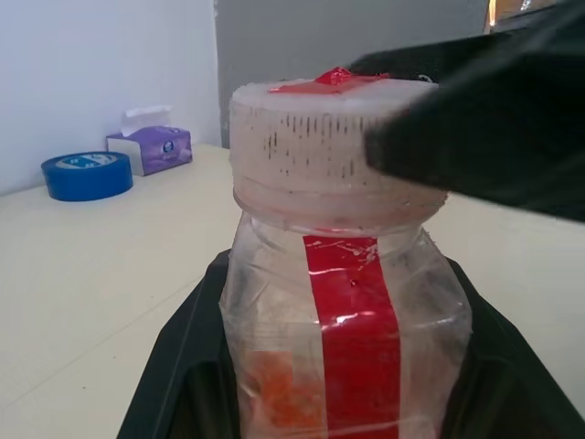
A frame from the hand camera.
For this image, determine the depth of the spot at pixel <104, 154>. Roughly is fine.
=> Approximately 59cm
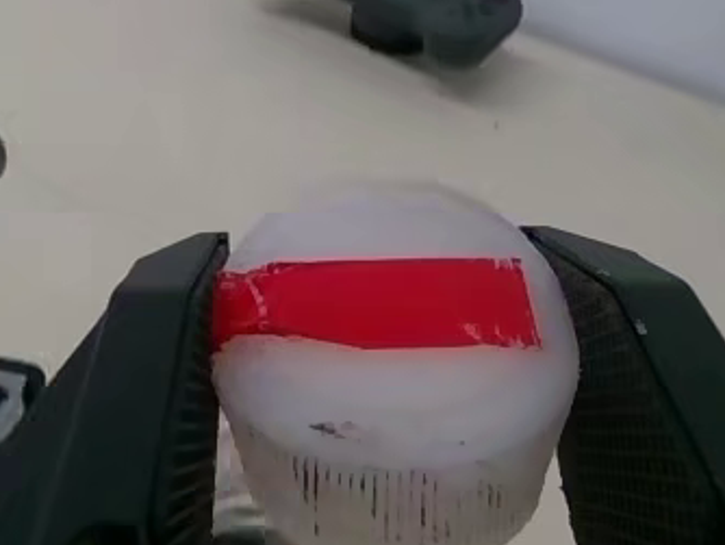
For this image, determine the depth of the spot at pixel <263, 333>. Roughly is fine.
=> Approximately 8cm
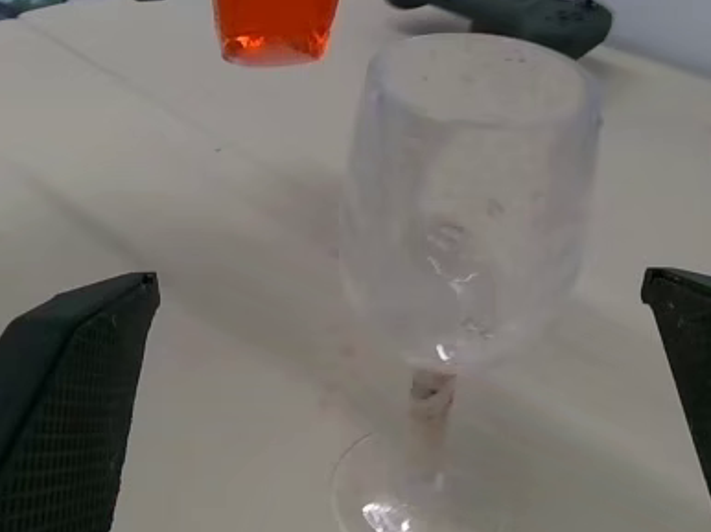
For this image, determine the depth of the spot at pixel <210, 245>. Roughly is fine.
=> Approximately 40cm
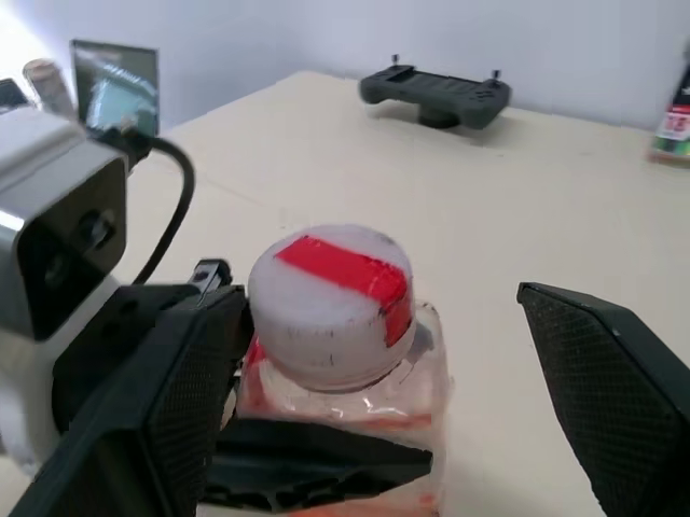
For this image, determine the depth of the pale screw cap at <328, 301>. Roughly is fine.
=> Approximately 9cm
